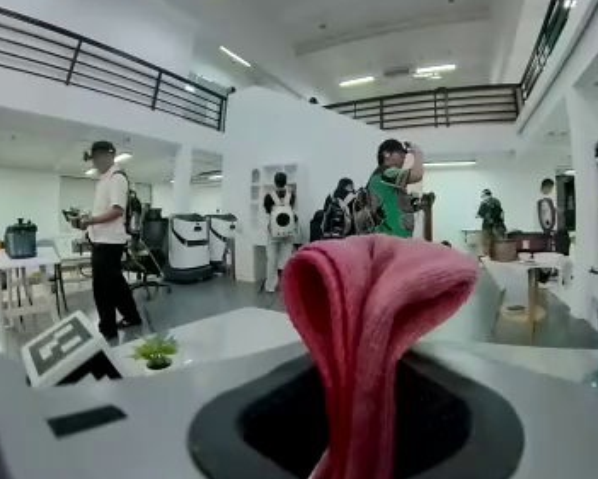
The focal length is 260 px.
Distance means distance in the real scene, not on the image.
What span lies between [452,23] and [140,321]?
7717mm

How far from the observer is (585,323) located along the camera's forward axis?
57.08 inches

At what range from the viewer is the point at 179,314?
270.3 centimetres

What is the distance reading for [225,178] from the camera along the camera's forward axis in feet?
15.453

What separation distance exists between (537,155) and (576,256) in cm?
371.6

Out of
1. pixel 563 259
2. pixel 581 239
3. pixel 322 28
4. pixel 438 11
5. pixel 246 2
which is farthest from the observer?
pixel 322 28

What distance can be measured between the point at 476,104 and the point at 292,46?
5106 millimetres

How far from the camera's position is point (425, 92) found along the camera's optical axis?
4260 mm

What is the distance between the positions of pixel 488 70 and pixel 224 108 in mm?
7343

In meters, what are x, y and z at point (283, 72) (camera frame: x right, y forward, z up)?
(-0.606, 6.306, 4.525)

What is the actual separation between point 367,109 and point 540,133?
11.611ft

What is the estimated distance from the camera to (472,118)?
12.483 ft

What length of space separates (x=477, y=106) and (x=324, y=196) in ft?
11.627

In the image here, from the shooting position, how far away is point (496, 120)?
355.8cm

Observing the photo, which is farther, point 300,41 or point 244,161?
point 300,41

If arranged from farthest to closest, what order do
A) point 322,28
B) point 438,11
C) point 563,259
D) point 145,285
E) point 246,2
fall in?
point 322,28 > point 246,2 > point 438,11 > point 145,285 > point 563,259

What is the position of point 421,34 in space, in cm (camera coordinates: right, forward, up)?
(275.1, 461.7, 503.1)

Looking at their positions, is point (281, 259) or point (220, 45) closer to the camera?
point (281, 259)

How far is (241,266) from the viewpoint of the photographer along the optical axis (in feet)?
13.532

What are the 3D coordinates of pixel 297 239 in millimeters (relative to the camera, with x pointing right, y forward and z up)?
(-29, 3829, 0)

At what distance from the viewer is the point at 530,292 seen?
4.643 ft

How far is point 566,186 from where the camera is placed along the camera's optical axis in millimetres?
3773

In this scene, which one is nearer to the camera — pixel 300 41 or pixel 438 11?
pixel 438 11
